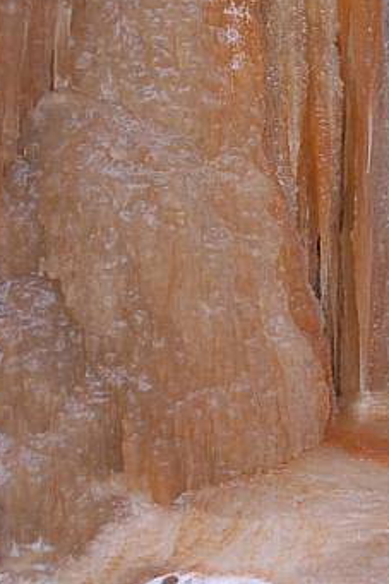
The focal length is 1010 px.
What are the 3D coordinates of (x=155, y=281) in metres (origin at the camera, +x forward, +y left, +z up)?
(3.75, 0.14, 0.04)

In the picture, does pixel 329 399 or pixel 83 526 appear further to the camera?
pixel 329 399

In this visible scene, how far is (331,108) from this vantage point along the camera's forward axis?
4.61 metres

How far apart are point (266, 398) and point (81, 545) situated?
106 cm

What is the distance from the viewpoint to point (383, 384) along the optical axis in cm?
542

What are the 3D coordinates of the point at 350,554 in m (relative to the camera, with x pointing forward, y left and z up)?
(3.25, -0.50, -0.84)

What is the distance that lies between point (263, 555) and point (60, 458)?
2.42 ft

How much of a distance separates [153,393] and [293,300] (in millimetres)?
852

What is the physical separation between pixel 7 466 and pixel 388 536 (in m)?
1.26

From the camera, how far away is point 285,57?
170 inches

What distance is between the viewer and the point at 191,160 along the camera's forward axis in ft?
12.7

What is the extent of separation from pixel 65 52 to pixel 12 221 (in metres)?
0.66

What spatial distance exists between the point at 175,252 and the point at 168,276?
96 mm

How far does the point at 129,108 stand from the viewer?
374 cm

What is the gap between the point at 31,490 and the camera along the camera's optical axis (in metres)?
3.33

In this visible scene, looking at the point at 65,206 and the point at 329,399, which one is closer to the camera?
the point at 65,206

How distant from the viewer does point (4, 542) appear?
10.7 feet

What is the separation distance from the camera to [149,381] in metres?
3.69

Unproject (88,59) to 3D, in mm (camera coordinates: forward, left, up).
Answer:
(3667, 387, 851)

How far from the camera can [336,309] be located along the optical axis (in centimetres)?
486

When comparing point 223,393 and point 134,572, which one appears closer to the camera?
point 134,572
